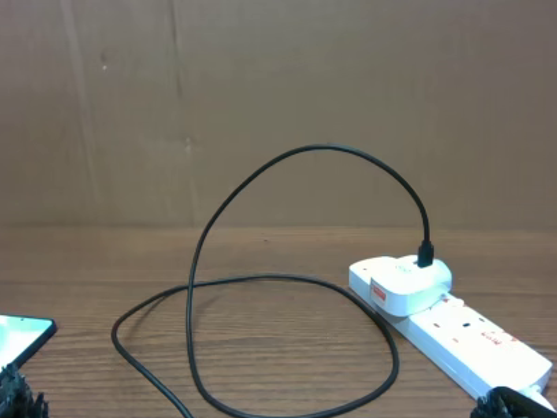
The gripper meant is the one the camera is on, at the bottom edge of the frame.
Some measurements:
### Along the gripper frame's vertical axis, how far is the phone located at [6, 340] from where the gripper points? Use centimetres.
down: 17.7

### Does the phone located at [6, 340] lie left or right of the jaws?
left

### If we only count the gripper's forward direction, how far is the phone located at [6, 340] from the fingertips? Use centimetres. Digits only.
25.8

